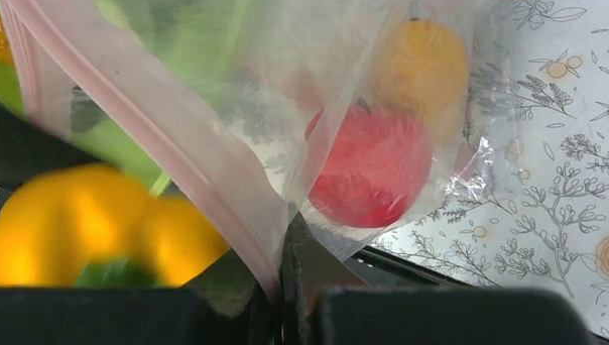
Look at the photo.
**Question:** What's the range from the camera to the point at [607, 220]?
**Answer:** I'd say 31.8cm.

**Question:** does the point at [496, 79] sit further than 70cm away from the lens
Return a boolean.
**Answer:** false

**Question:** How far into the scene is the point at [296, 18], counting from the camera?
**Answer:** That's 34.2cm.

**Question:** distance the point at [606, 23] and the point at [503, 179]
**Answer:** About 12.1cm apart.

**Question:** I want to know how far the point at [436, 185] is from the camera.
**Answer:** About 34.3cm.

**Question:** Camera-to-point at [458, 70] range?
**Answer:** Approximately 31.6cm.

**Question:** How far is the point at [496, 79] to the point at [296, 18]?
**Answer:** roughly 15.6cm

